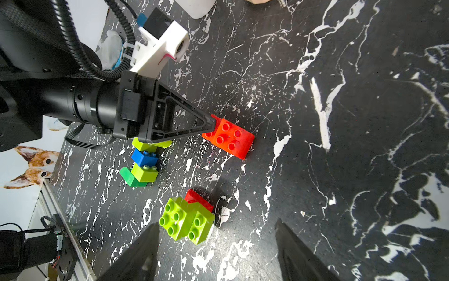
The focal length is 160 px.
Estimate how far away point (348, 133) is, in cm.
15.9
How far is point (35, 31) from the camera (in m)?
0.121
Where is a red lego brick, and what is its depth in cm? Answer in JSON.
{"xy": [233, 138], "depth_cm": 19.2}
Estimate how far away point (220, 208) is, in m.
0.214
